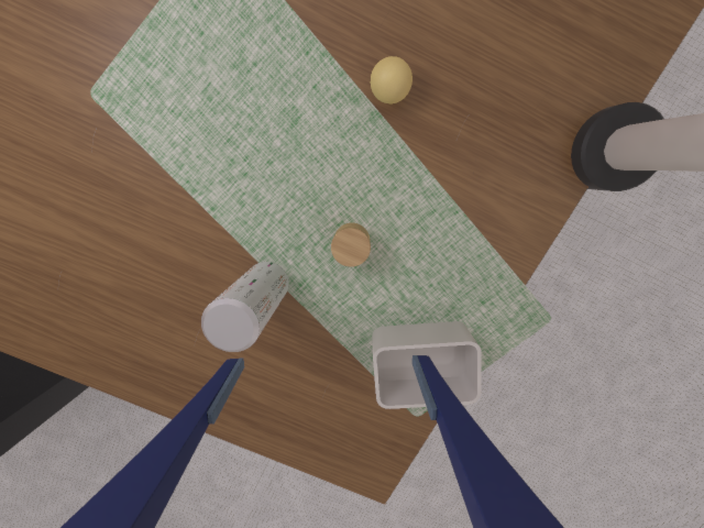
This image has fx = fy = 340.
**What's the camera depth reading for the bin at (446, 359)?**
452 millimeters

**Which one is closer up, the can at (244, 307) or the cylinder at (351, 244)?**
the can

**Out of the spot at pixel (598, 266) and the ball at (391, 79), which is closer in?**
the ball at (391, 79)

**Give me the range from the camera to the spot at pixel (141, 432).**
1511 millimeters

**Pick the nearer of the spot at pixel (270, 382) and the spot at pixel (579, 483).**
the spot at pixel (270, 382)

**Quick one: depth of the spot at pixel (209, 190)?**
408 millimeters

